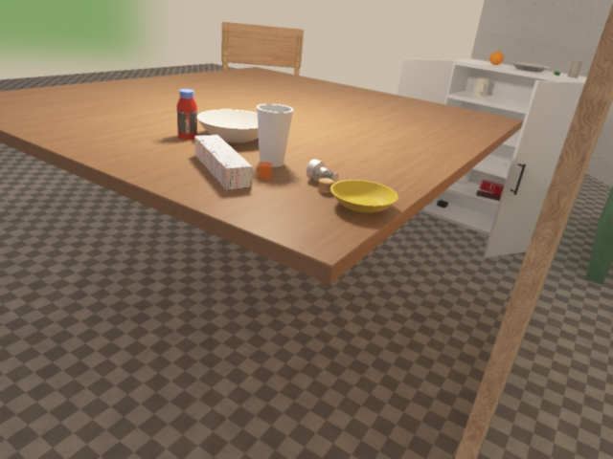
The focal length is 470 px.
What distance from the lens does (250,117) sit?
3.723 ft

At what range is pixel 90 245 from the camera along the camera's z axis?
1.952 meters

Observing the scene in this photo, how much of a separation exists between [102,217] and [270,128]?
1570 millimetres

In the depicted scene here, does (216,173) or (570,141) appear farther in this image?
(216,173)

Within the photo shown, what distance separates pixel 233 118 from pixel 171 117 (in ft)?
0.593

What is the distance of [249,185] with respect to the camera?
0.821m

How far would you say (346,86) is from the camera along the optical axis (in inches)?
73.77

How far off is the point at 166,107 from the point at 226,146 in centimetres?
49.2

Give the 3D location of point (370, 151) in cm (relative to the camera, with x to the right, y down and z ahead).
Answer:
(14.8, -18.1, 109.1)

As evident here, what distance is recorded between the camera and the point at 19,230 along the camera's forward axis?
2.003 meters

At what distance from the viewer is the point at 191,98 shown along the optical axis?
101.1cm

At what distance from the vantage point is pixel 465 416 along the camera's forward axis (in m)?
1.314

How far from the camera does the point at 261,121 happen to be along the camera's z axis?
0.892 metres

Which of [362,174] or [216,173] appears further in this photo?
[362,174]

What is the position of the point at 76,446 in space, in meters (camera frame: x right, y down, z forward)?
(-0.549, 0.517, 1.120)

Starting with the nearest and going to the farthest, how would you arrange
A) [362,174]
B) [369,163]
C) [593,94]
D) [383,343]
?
[593,94], [362,174], [369,163], [383,343]

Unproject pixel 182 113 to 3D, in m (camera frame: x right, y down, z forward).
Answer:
(-0.268, -0.251, 1.014)

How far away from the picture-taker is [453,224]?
97.96 inches

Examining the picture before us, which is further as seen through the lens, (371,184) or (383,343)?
(383,343)

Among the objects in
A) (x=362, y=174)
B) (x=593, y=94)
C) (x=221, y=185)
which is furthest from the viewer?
(x=362, y=174)

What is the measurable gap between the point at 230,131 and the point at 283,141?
149 millimetres

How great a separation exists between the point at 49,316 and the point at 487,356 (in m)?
1.441

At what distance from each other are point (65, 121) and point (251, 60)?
1.562m
